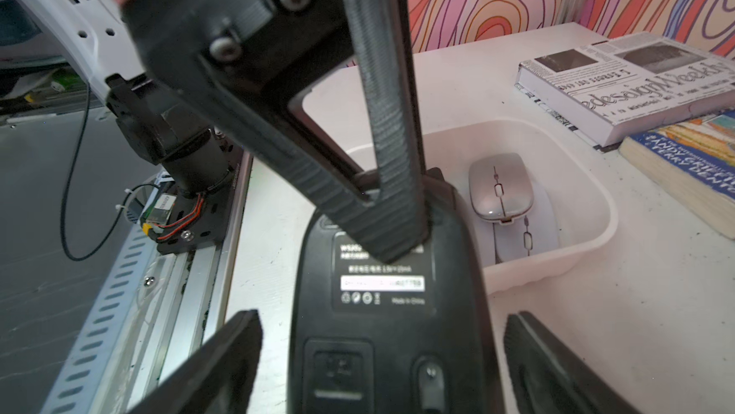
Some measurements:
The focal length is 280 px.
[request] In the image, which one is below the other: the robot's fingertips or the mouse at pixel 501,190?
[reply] the robot's fingertips
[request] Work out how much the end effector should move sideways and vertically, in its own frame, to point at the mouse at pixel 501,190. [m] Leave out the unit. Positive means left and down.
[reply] -0.106, 0.052
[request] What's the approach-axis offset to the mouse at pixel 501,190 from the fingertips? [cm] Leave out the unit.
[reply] 17.1
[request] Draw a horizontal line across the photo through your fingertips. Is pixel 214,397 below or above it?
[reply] below
